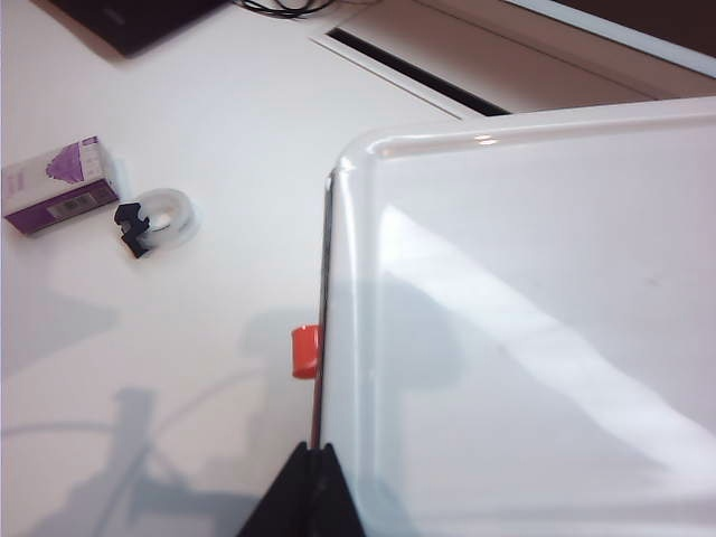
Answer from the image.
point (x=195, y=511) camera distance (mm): 258
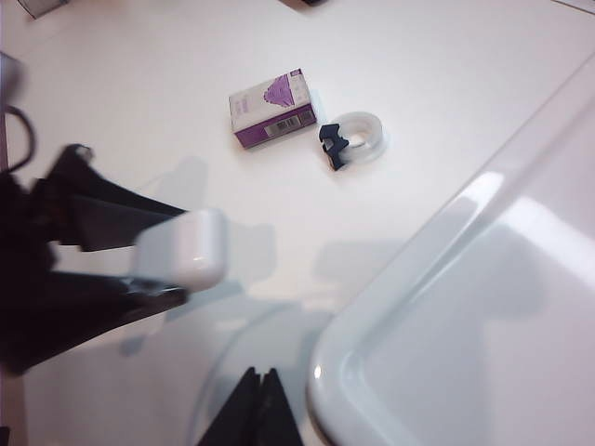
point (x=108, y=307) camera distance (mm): 206
